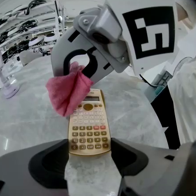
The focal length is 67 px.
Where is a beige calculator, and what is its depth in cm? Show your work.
Pixel: (88, 123)
Endpoints: (68, 124), (107, 120)
Size in the image = sqrt((107 - 68)^2 + (124 - 120)^2) = 39 px
Physical size ≈ 7.6 cm
Depth = focal length * physical size / size in the image = 67 * 7.6 / 39 = 13.1 cm
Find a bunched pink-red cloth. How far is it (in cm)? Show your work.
Pixel: (67, 91)
Endpoints: (61, 76), (80, 103)
Size in the image = sqrt((80 - 61)^2 + (103 - 76)^2) = 33 px
Physical size ≈ 6.0 cm
Depth = focal length * physical size / size in the image = 67 * 6.0 / 33 = 12.2 cm
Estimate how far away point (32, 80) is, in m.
0.218
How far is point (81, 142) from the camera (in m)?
0.104
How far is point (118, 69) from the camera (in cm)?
11.6
